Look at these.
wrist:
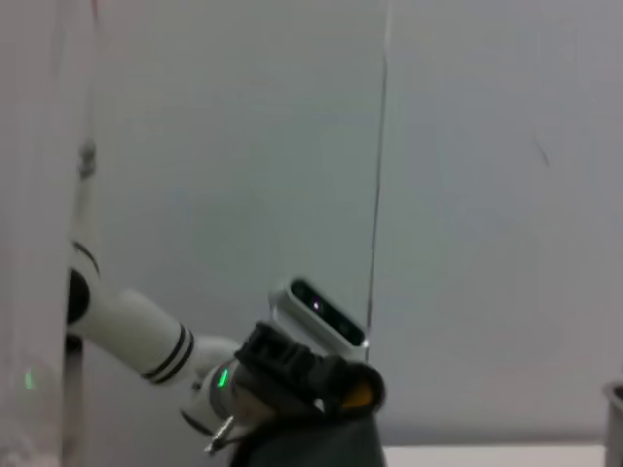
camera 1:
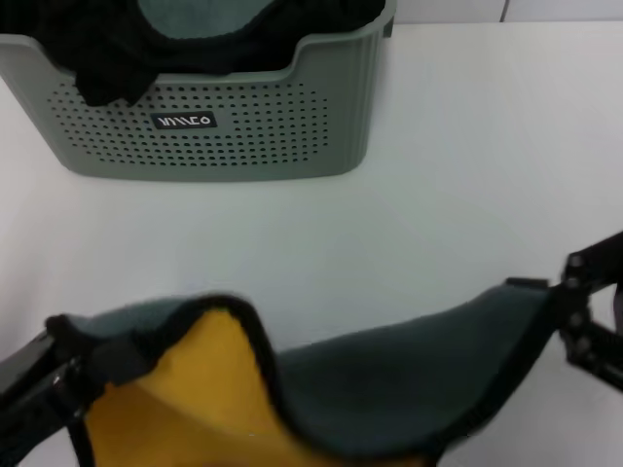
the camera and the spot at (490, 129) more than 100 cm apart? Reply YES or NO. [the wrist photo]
NO
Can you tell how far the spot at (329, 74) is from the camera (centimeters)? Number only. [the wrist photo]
74.7
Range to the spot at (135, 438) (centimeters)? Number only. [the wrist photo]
79.7
